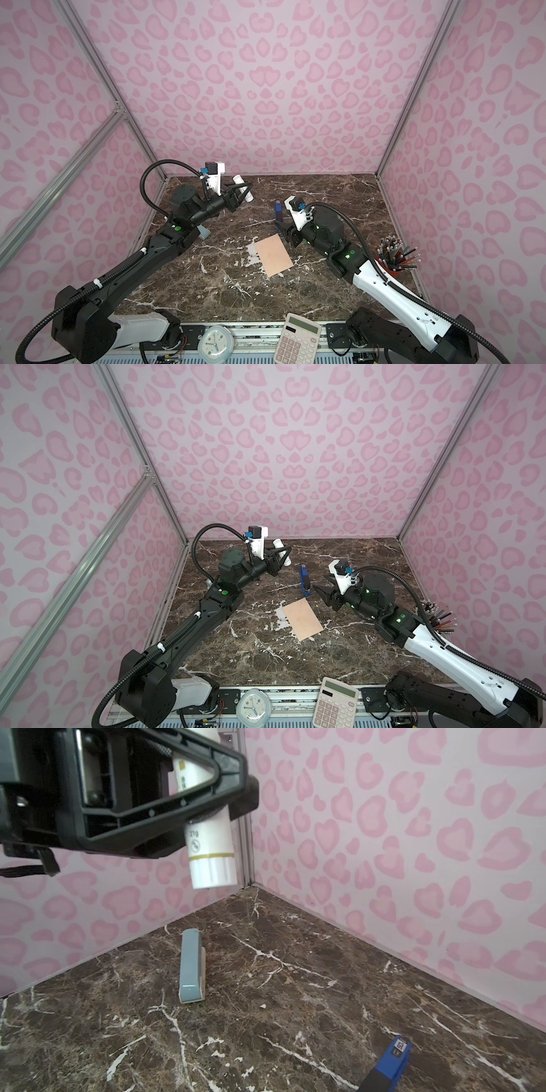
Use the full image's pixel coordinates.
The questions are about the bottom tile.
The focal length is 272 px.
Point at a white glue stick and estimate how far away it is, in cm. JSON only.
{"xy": [210, 857], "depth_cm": 14.0}
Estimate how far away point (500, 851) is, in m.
0.424
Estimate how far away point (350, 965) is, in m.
0.571
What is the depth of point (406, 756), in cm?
46.6
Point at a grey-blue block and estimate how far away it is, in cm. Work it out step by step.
Position in the image: (192, 966)
Endpoints: (192, 928), (192, 1002)
Size in pixels = 1002 − 928 = 74 px
Actual size ≈ 14.8 cm
Distance from the camera = focal length × actual size / size in pixels = 272 × 14.8 / 74 = 54.4 cm
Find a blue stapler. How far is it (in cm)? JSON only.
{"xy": [383, 1091], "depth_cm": 32.3}
